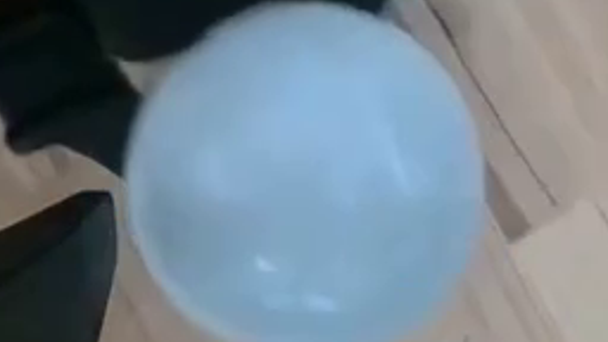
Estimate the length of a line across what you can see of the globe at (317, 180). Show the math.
Actual span ~ 5.6 cm
Opposite edges: (128, 194), (483, 169)
Span in pixels = sqrt((483 - 128)**2 + (194 - 169)**2) = 356 px
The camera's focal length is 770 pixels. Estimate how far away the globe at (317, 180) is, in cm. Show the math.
Distance = focal length * actual span / span in pixels = 770 * 5.6 / 356 = 12.1 cm
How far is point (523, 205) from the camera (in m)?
0.255
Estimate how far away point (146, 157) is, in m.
0.119
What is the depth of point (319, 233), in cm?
11.5
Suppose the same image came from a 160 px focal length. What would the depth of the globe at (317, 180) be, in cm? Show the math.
Distance = focal length * actual span / span in pixels = 160 * 5.6 / 356 = 2.5 cm
